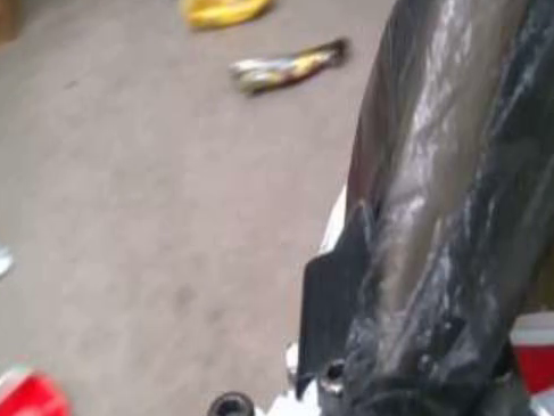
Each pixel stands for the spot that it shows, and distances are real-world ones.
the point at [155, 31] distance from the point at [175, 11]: 73 mm
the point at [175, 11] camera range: 1277 mm
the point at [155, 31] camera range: 1231 mm
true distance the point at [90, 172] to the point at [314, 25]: 454 mm
